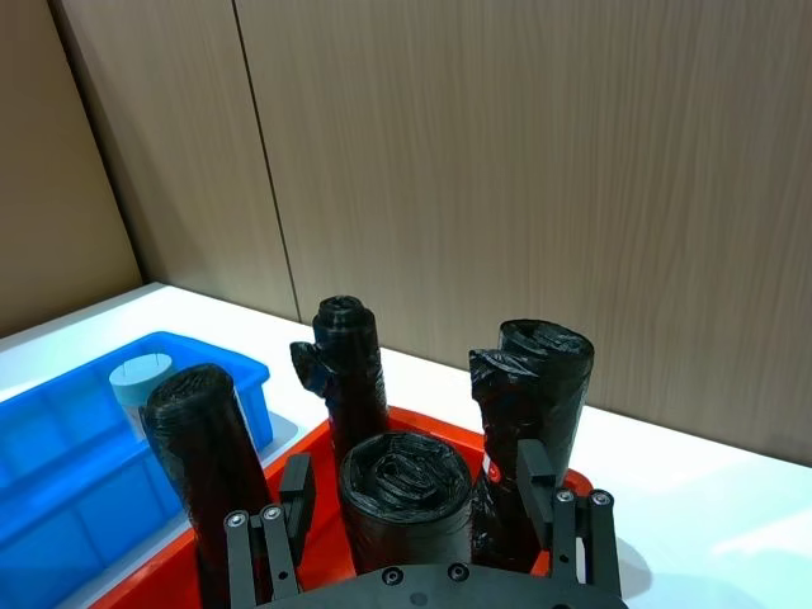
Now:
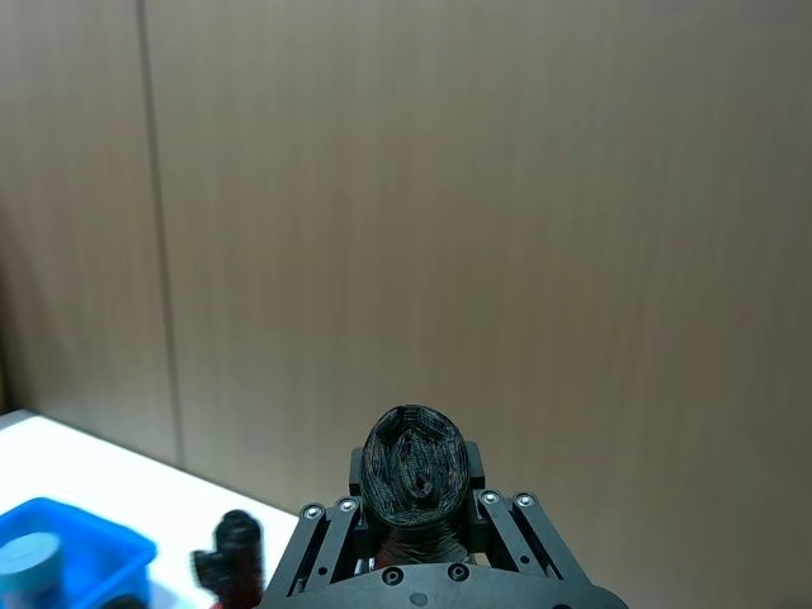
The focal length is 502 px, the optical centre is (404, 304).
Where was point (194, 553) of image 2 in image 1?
[292, 346]
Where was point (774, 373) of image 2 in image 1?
out of view
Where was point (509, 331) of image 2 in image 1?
[709, 38]
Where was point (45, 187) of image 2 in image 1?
[131, 28]
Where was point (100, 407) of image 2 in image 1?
[220, 267]
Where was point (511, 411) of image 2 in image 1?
[709, 169]
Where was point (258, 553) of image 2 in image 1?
[371, 342]
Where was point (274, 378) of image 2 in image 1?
[384, 194]
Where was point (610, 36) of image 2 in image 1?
out of view
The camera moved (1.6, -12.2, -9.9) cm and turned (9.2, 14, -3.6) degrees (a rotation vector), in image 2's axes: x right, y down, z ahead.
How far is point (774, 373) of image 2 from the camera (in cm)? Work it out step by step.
Same point in image 1: out of view, so can't triangulate
Depth by eye: about 36.6 cm
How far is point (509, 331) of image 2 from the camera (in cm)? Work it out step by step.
Same point in image 1: (709, 38)
Lens distortion: small
Without the rotation = (709, 38) rotated by (-9.2, -14, 3.6) degrees = (558, 168)
Shift in y = 168 - 331 = -163 px
Pixels from centre = 168 - 304 = -136 px
Depth = (focal length * move down - pixels from centre * move ahead) / shift = (502 * (-12.2) - (-136) * (-9.9)) / (-163) = (-6124.4 - 1346.4) / (-163) = -7470.8 / (-163) = 45.8 cm
